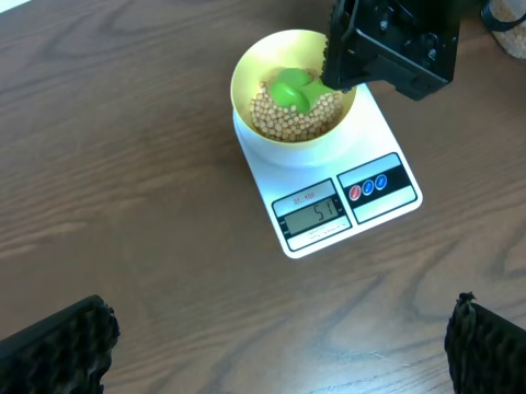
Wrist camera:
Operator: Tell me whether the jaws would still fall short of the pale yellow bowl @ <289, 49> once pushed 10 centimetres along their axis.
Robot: yes
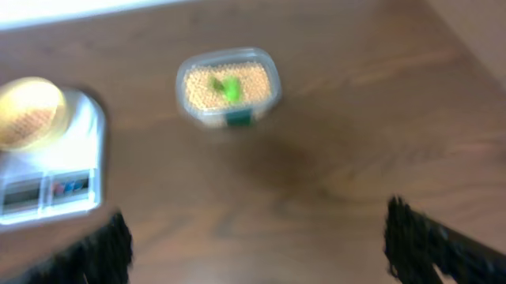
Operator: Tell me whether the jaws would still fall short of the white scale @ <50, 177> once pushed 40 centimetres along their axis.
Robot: no
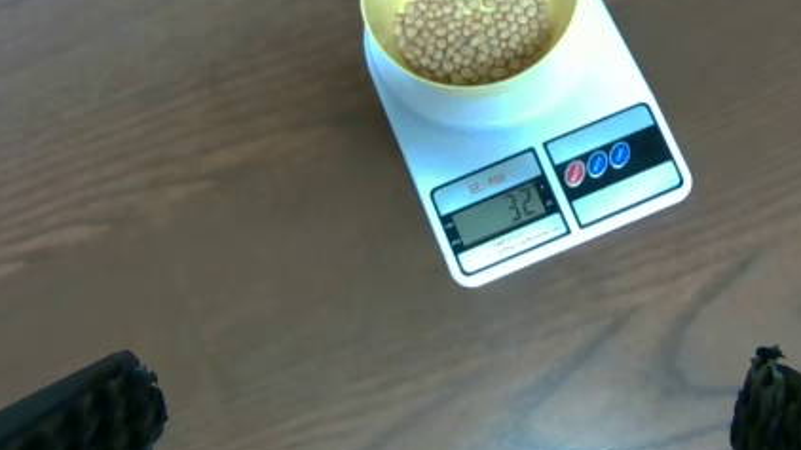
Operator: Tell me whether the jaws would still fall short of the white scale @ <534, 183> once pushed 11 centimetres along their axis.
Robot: yes
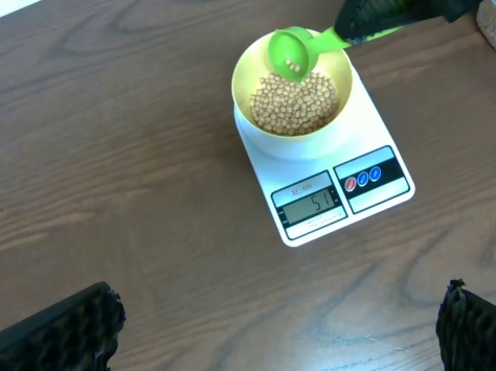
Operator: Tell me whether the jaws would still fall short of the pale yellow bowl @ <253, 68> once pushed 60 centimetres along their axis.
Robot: no
